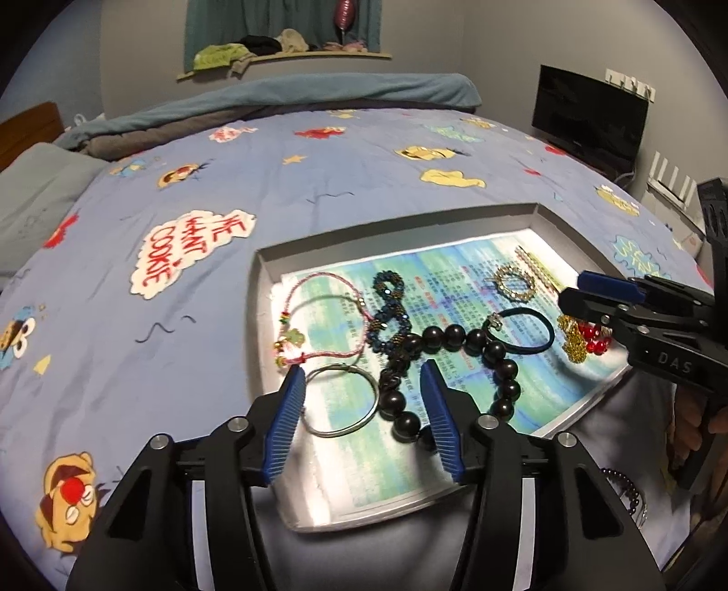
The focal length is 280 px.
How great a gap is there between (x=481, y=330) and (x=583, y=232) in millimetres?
276

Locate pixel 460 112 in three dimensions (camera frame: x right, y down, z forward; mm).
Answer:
(403, -785, 930)

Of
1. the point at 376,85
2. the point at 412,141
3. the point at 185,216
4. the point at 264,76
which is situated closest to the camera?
the point at 185,216

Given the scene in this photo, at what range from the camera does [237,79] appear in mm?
1384

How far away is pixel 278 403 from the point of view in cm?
8.8

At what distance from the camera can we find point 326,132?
590 mm

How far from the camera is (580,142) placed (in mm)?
984

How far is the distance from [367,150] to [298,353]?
43.6cm

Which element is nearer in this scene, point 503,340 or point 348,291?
point 503,340

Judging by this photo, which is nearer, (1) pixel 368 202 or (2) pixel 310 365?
(2) pixel 310 365

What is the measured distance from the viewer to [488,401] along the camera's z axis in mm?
147

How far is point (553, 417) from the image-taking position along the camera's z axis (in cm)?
13.0

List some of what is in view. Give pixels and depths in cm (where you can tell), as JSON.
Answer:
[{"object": "black bead bracelet", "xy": [455, 336]}, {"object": "pink cord bracelet", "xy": [318, 318]}, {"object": "dark bead string", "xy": [624, 482]}, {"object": "blue beaded bracelet", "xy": [387, 309]}, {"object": "black hair tie", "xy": [551, 334]}, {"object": "shallow grey tray", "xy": [401, 230], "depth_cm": 23.2}]

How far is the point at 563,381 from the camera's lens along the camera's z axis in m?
0.150

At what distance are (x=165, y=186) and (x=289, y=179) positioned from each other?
266 mm

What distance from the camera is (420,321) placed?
0.631 ft

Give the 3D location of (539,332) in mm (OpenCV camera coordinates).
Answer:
(133, 24, 181)

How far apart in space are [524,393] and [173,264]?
32.1cm
